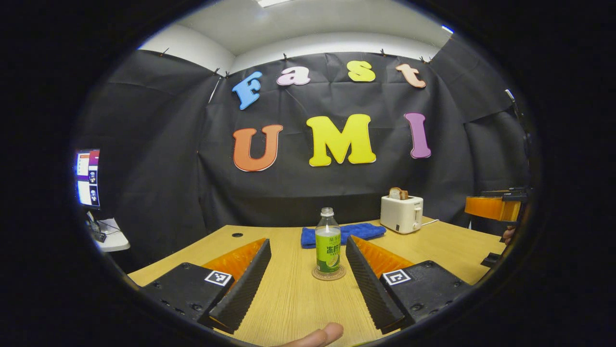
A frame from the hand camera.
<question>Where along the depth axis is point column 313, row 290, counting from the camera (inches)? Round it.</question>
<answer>I'd say 9 inches.</answer>
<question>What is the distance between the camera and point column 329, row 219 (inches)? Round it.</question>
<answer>Somewhere near 12 inches.</answer>
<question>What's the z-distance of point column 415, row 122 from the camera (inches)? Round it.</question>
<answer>It's about 25 inches away.</answer>
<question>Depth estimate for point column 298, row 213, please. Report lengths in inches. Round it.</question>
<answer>Close to 28 inches.</answer>
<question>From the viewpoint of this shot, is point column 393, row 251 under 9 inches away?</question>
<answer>no</answer>
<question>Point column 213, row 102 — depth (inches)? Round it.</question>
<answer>I'd estimate 32 inches.</answer>
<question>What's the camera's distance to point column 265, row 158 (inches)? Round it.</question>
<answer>About 29 inches.</answer>
